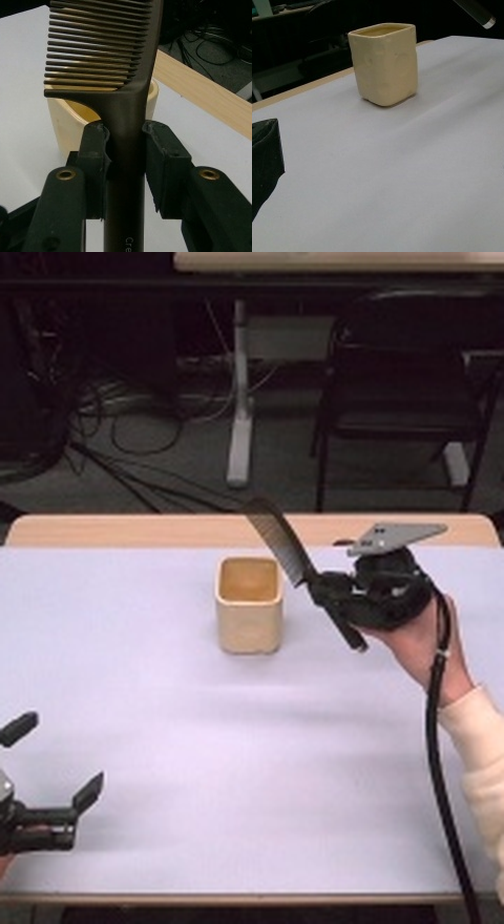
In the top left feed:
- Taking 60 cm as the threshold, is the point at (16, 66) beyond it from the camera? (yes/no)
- no
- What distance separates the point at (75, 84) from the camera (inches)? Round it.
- 4 in
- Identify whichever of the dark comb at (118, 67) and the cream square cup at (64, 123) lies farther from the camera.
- the cream square cup
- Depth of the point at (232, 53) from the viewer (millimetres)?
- 1633 mm
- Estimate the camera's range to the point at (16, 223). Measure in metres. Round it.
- 0.06 m
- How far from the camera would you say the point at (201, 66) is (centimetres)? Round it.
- 152 cm
